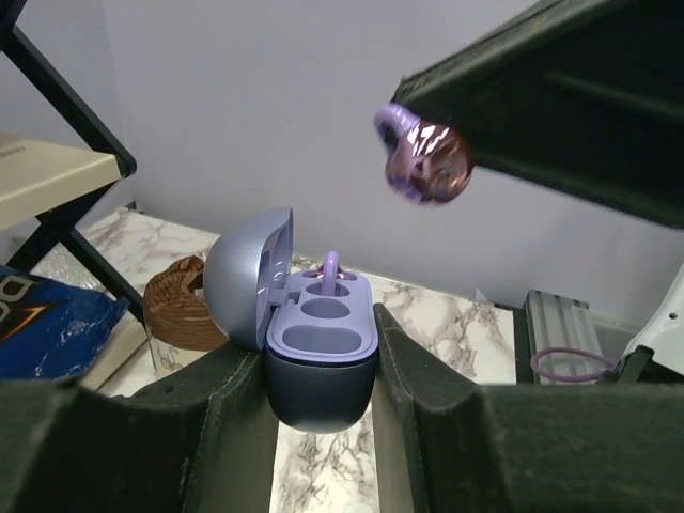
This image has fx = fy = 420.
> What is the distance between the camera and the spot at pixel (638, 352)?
34.0 cm
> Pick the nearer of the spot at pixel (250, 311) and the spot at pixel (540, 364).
The spot at pixel (250, 311)
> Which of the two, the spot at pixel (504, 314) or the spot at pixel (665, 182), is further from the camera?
The spot at pixel (504, 314)
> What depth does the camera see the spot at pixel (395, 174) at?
9.4 cm
